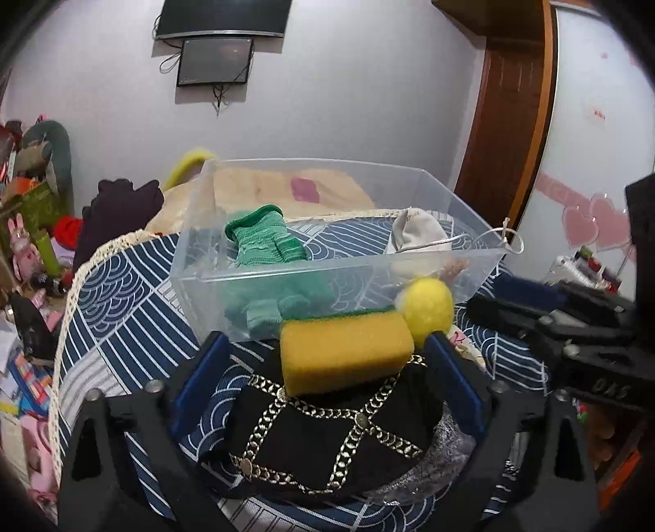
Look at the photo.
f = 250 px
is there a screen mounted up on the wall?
yes, there's a dark screen up on the wall.
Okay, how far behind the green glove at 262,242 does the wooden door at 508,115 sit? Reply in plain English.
My estimate is 120.5 cm.
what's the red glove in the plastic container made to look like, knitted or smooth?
the glove is actually green, and it looks knitted.
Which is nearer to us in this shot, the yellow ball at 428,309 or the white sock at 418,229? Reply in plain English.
The yellow ball is the nearer one.
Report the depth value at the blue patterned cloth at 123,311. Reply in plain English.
The depth is 15.7 cm.
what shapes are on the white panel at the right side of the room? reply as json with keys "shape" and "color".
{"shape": "hearts", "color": "pink"}
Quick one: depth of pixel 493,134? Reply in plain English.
Estimated at 159.7 cm.
